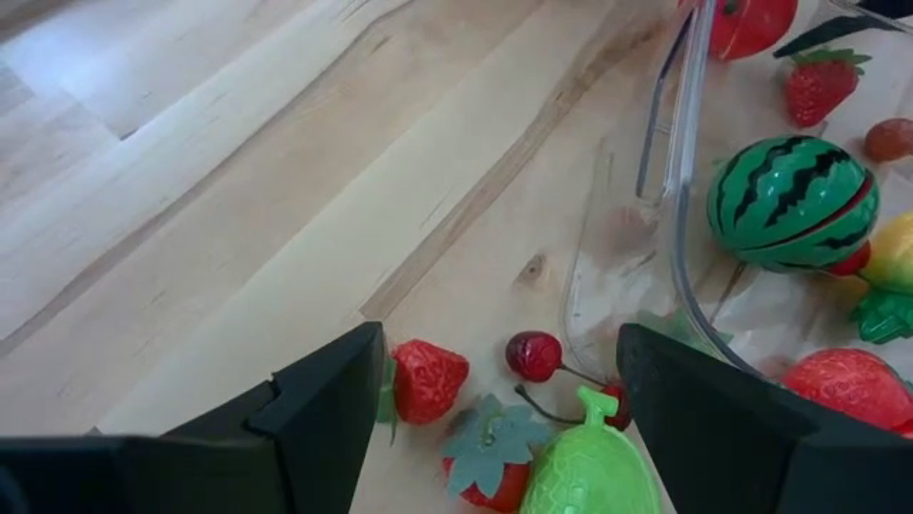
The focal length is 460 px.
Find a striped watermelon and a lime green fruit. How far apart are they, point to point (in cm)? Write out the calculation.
Striped watermelon: pixel (792, 202), depth ~ 18.5 cm
Lime green fruit: pixel (592, 464), depth ~ 16.1 cm
Gap across the image ~ 13.0 cm
Depth gap = 18.5 - 16.1 = 2.4 cm
Straight-line distance = sqrt(gap across the image**2 + depth gap**2) = sqrt(13.0**2 + 2.4**2) = 13.2 cm
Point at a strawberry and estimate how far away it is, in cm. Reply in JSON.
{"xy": [820, 86], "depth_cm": 25.6}
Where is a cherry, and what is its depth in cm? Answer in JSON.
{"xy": [535, 354], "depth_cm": 18.8}
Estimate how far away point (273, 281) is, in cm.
19.9
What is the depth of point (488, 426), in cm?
17.3
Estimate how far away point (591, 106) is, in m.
0.254
